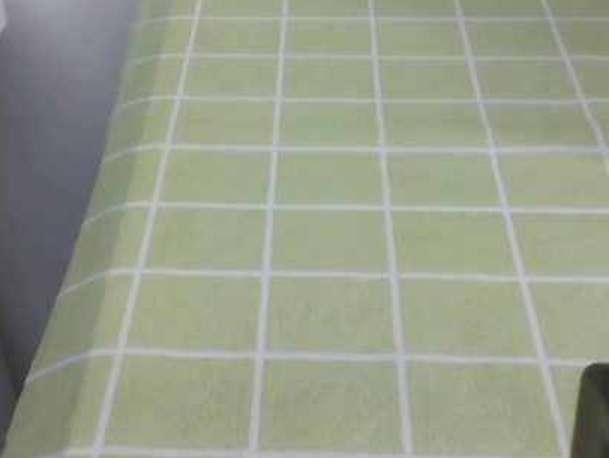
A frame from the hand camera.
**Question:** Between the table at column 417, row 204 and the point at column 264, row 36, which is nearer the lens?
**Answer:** The closer one is the table at column 417, row 204.

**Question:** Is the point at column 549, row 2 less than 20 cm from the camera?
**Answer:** No

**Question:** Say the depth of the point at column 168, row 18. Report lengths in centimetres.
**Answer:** Estimated at 49 cm.

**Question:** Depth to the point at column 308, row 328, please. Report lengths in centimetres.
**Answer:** 32 cm from the camera.

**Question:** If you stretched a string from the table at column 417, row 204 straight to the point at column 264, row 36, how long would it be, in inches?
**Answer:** Roughly 6 in in a straight line.

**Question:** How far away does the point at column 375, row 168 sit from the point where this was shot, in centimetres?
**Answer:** The depth is 39 cm.

